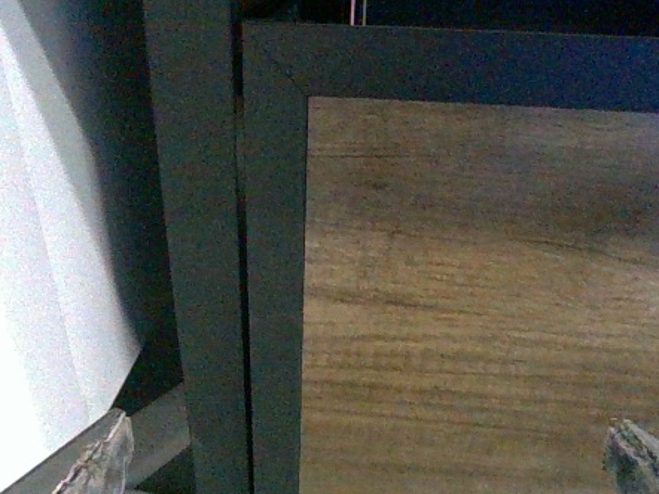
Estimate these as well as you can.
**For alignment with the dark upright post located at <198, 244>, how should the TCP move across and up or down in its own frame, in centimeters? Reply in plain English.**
In the end effector's frame, pointing the fingers straight at the dark upright post located at <198, 244> calls for a shift of 6.4cm left and 4.5cm down.

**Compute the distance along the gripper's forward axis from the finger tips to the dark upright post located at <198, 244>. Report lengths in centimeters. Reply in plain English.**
Counting only the direction the gripper points, the dark upright post located at <198, 244> is ahead of the jaw tips by 18.2cm.

